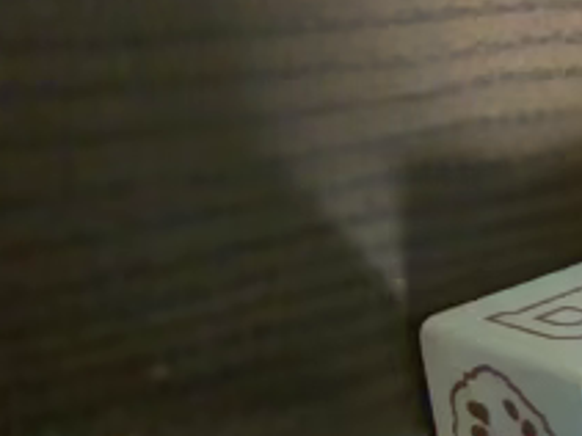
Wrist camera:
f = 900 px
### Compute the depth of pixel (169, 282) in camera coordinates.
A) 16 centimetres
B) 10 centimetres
B

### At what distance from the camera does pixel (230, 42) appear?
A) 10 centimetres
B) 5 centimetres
A

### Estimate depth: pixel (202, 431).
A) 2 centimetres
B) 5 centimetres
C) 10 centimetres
C

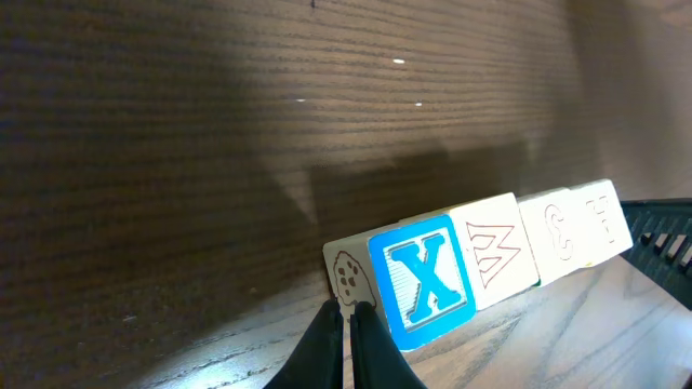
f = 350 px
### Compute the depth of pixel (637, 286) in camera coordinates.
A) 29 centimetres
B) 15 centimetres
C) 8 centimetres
A

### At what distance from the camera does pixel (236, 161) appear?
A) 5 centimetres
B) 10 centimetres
B

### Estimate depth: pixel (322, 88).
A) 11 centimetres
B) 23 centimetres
A

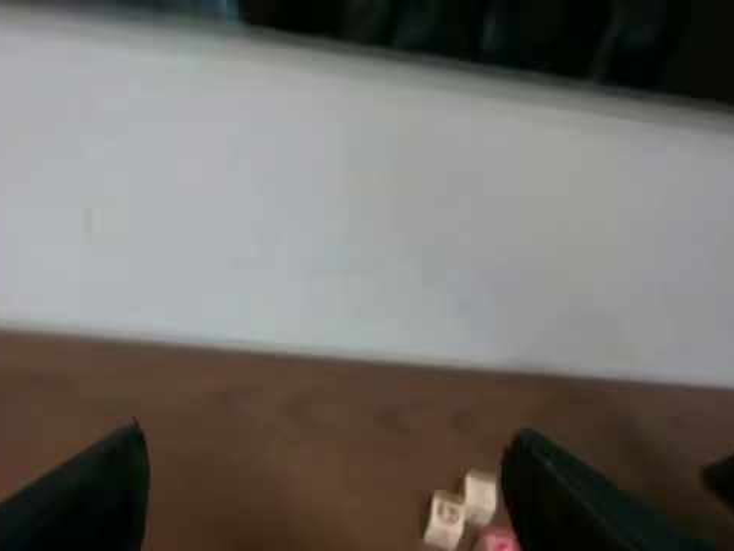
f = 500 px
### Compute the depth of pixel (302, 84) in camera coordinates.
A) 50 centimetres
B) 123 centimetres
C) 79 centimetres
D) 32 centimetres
A

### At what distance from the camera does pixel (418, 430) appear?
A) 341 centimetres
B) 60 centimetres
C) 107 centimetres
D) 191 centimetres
B

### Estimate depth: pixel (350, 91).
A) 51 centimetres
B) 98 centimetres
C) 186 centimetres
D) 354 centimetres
A

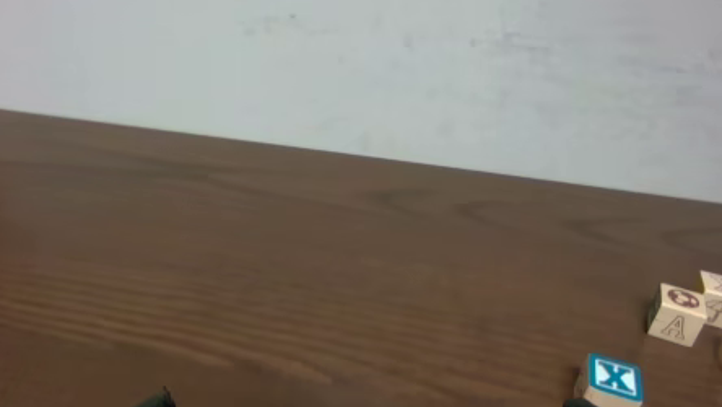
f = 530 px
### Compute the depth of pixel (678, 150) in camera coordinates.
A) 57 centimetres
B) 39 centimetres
A

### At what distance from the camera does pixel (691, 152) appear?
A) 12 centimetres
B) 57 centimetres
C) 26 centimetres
B

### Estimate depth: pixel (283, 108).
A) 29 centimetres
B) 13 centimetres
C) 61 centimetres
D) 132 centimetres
C

